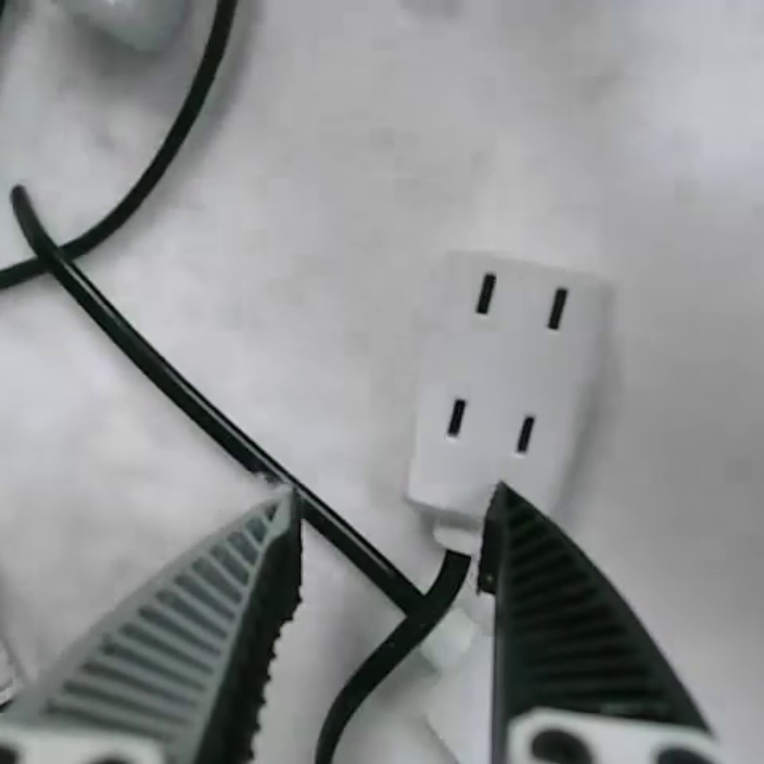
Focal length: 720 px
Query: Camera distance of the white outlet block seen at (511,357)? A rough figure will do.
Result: About 13cm from the camera.
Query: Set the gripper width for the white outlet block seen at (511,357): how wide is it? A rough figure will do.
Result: Approximately 3cm.
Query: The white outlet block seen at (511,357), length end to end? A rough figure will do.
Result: It comes to about 5cm.
